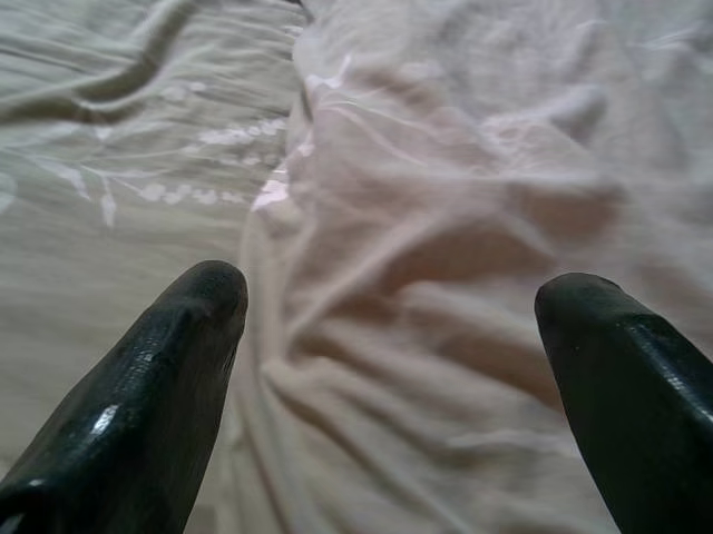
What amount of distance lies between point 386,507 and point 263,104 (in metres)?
0.296

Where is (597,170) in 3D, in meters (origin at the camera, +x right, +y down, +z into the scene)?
(0.115, -0.048, 0.219)

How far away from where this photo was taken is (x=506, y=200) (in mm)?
191

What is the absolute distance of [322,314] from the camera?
0.577 feet

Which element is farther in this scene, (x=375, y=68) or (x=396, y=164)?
(x=375, y=68)

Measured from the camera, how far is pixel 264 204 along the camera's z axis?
0.248 m

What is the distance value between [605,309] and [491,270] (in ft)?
0.345

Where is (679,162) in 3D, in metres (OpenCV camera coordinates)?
(0.168, -0.056, 0.236)

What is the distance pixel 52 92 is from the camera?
304 mm

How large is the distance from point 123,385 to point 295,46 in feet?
1.219

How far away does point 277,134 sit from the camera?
1.093 ft

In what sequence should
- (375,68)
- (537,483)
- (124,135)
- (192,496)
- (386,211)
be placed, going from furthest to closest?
(124,135), (375,68), (386,211), (537,483), (192,496)

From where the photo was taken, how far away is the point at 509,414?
0.162 m

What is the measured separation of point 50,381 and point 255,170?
6.90 inches

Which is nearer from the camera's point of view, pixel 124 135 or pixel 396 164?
pixel 396 164

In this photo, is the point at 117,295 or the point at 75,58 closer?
the point at 117,295

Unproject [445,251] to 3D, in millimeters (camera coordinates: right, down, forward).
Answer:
(33, -6, 180)

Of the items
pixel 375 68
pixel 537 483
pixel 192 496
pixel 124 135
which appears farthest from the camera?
pixel 124 135

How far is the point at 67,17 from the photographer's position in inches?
13.29

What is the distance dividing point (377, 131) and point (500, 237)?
79mm

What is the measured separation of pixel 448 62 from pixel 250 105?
6.44 inches

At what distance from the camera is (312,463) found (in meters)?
0.154

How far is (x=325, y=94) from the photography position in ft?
0.778
